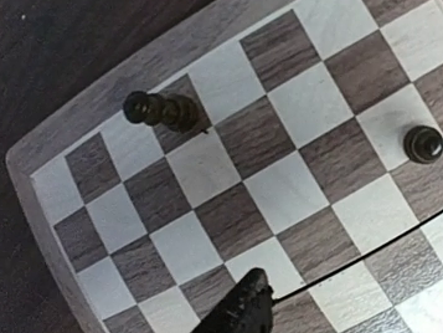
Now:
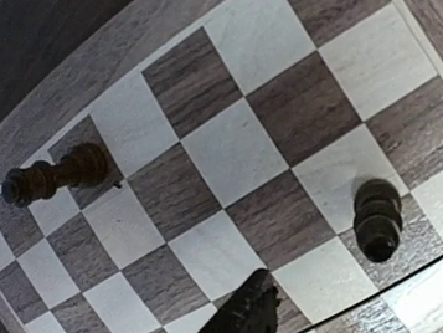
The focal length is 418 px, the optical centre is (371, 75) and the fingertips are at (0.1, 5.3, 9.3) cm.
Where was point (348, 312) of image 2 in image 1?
[392, 243]
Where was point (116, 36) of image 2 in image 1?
[219, 13]
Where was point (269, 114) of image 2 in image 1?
[341, 74]
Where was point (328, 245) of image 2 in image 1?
[380, 180]
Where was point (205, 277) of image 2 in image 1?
[272, 212]
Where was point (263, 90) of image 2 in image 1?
[338, 56]
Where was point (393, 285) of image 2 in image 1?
[431, 218]
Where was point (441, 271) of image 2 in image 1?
out of view
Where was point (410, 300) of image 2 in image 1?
out of view
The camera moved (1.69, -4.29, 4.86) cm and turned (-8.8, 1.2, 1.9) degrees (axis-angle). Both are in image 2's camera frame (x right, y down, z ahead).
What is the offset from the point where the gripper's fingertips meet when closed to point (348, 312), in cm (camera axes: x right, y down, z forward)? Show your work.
Match in image 1: (392, 243)
Lens distortion: too large to triangulate
Depth ≈ 14.4 cm
Right of the camera ≈ -0.9 cm
Down from the camera ≈ 9.1 cm
From the fingertips = (right, down, depth) − fingertips = (-0.9, 9.1, 14.4) − (0.1, 5.3, 9.3) = (-1.0, 3.8, 5.1) cm
Between the fingers? no
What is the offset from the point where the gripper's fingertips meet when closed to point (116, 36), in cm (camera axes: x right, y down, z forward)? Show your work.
Match in image 1: (219, 13)
Lens distortion: noticeable, but triangulation still works here
Without the rotation = (219, 13) rotated by (8.8, -1.2, -1.9) degrees = (200, -50)
Parallax in y = -50 − 36 = -86 px
Pixels from centre = -50 − 75 = -125 px
Depth = (focal length × move down − pixels from centre × move ahead) / parallax = (418 × (-4.29) − (-125) × 4.86) / (-86) = (-1793.22 − (-607.5)) / (-86) = -1185.72 / (-86) = 13.8 cm
Right of the camera ≈ -9.7 cm
Down from the camera ≈ -1.5 cm
From the fingertips = (right, down, depth) − fingertips = (-9.7, -1.5, 13.8) − (0.1, 5.3, 9.3) = (-9.8, -6.8, 4.5) cm
Between the fingers? no
